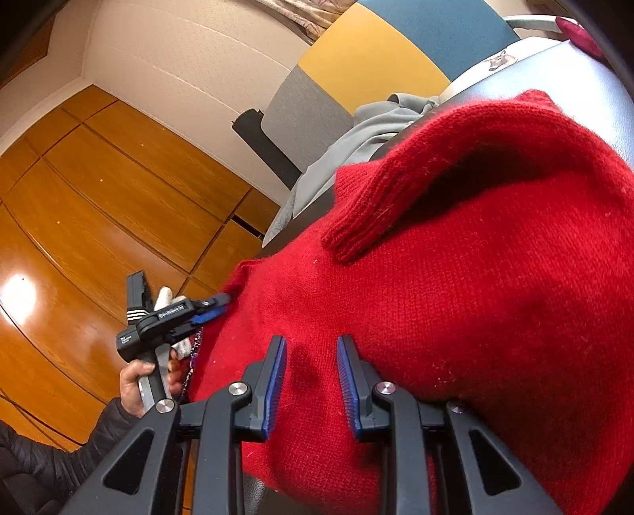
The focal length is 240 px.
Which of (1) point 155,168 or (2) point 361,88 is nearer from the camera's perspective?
(2) point 361,88

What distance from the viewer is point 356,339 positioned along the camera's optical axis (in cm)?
11.2

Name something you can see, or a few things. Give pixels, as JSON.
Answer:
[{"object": "wooden floor", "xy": [17, 295]}, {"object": "folded red sweater", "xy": [475, 277]}]

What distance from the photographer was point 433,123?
7.5 centimetres

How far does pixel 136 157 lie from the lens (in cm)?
107.9

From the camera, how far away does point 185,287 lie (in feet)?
3.622

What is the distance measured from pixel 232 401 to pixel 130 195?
145.5 cm

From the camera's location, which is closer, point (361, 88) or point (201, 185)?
point (361, 88)

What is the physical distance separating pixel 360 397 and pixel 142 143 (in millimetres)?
1774

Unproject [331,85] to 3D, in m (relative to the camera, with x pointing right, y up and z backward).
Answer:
(0.071, 0.707, -0.698)

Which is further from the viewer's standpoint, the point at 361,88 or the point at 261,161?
the point at 261,161

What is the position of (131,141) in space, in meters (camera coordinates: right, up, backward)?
(-1.169, 0.868, -1.064)

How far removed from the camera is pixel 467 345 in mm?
66

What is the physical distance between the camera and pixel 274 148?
1.096m

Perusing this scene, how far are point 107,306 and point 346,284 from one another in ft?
3.911

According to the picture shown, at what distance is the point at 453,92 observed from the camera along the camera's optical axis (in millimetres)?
432

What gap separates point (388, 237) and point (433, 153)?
0.169 feet

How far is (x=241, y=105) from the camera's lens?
3.559ft
